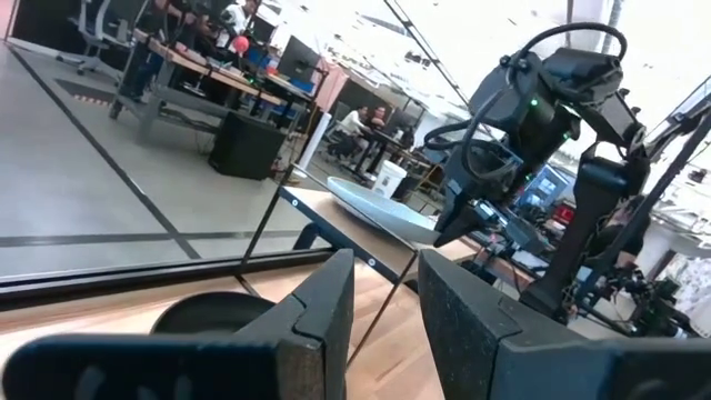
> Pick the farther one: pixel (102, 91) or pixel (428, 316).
Looks like pixel (102, 91).
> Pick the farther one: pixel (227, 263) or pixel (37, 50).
Looks like pixel (37, 50).
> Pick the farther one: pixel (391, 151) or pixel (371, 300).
Looks like pixel (391, 151).
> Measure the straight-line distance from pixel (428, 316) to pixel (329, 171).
About 16.5 feet apart.
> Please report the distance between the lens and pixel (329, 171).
Somewhere near 16.7 feet.
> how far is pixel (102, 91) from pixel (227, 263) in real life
14.6 feet or so.
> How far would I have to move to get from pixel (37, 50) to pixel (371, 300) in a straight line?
The distance is about 16.4 feet.
